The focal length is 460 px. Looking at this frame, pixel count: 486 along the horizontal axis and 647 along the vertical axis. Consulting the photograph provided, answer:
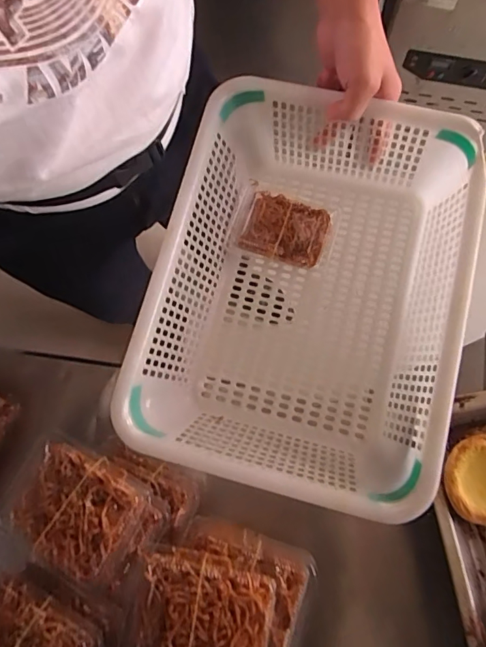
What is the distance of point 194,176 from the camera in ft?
1.488

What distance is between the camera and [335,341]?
51.6 centimetres

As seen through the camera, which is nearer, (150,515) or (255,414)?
(150,515)

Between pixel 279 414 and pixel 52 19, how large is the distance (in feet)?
1.299

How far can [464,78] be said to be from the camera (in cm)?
88.9

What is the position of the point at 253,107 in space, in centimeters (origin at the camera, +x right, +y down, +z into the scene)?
(1.3, -23.5, 48.6)

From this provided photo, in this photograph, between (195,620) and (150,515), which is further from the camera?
(150,515)

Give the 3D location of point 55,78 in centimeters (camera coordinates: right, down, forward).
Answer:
(-11.0, -14.7, 27.6)

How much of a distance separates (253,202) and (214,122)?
0.101m

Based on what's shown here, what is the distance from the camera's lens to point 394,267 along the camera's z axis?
20.13 inches

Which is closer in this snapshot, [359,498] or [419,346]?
[359,498]

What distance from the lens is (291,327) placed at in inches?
20.79

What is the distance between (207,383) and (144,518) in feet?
0.491

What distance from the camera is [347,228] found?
0.531 meters

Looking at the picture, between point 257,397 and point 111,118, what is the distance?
12.25 inches

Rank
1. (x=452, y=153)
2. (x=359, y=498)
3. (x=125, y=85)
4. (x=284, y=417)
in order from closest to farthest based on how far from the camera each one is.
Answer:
(x=125, y=85) → (x=359, y=498) → (x=452, y=153) → (x=284, y=417)

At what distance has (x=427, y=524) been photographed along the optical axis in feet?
1.708

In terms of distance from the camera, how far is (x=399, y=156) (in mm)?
482

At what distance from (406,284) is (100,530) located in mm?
379

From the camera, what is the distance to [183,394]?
50.9cm

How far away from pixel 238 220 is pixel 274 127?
0.112 meters

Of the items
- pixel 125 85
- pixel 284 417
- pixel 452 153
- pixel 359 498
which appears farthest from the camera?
pixel 284 417

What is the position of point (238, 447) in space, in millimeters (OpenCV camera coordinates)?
(-2, 114, 443)
